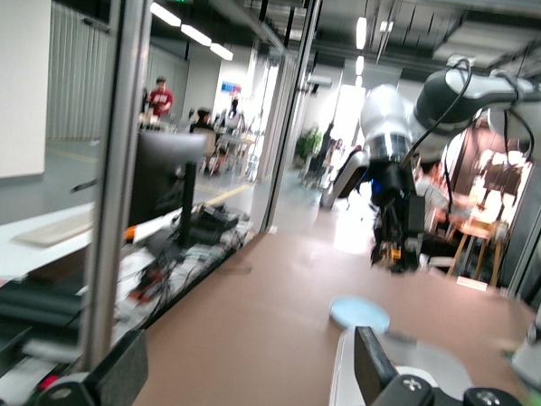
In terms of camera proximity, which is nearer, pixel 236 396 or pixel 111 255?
pixel 111 255

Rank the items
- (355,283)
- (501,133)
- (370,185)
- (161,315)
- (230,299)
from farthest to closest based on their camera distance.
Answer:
(355,283) > (230,299) > (161,315) > (501,133) > (370,185)

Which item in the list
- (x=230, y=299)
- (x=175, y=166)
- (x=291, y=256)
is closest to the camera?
(x=230, y=299)

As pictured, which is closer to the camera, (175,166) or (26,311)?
(26,311)

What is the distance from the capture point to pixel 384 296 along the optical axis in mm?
1266

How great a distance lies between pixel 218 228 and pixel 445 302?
0.932 m

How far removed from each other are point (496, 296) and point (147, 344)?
142.4cm

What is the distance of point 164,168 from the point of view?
116.0 cm

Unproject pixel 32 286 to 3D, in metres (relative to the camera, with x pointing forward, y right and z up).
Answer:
(0.774, -0.526, -0.184)

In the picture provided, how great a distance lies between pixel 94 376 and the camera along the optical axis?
11.6 cm

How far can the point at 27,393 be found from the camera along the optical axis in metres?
0.584

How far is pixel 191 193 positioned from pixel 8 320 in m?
0.708

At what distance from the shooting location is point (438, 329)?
1091 mm

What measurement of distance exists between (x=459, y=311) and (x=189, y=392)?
1020mm

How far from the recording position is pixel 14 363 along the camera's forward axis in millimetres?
624

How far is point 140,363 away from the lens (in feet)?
0.472

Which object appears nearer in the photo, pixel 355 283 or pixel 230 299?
pixel 230 299

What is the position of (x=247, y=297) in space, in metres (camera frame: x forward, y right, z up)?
(1.069, -0.070, -0.287)

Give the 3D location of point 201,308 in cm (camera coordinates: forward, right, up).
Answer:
(96.0, -18.9, -29.0)

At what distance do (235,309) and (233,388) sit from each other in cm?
29.7

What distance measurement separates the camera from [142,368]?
14.5cm

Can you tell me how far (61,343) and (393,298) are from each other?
3.374ft

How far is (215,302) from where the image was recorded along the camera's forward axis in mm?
1006
